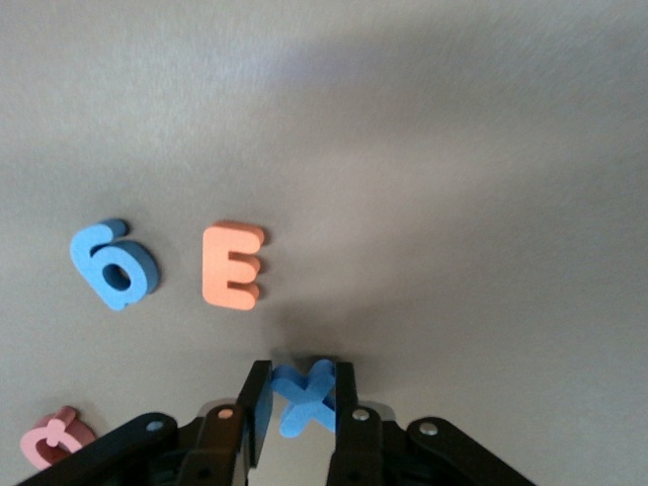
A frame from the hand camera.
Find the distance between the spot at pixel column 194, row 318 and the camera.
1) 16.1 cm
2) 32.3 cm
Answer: 1
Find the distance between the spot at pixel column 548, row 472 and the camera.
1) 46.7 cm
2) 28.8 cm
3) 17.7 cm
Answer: 3
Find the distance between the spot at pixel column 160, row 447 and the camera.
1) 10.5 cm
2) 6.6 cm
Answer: 1
